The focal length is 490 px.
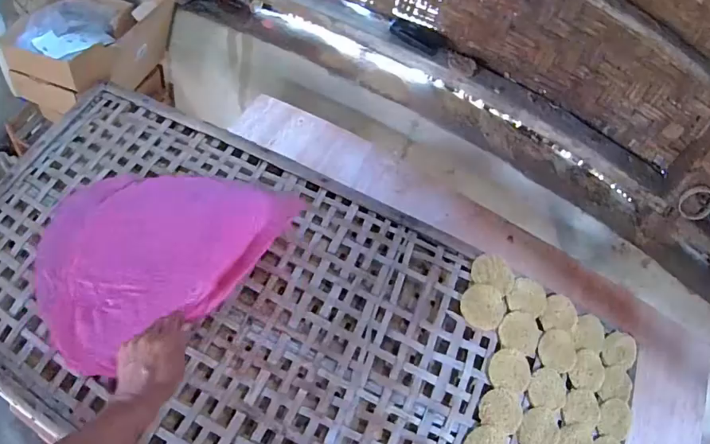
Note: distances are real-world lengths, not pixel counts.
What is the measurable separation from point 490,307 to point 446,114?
44.2cm

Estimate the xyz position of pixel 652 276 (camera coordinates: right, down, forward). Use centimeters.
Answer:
(66.9, 11.4, 93.4)

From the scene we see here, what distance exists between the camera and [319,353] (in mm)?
695

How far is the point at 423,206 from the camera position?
2.925 ft

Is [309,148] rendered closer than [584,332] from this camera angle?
No

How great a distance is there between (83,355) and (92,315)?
6.4 cm

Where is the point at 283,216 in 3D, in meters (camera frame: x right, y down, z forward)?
(-0.117, -0.009, 0.798)

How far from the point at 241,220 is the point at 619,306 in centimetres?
74.7

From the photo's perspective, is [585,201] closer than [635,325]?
No

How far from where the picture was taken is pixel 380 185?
2.932 ft

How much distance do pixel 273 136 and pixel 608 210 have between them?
72.1cm

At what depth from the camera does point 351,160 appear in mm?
921

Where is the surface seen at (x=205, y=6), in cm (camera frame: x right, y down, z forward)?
(-32.3, -49.9, 100.6)

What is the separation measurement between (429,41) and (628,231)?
1.925 feet

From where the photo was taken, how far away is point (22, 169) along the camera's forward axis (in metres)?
0.714

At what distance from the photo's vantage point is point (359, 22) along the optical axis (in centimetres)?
93.9

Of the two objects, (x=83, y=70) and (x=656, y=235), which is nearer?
(x=83, y=70)

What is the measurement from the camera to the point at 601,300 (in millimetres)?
878

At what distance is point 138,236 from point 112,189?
11.0 cm

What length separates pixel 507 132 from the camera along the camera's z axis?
100.7 centimetres

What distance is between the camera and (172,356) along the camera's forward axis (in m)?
0.527
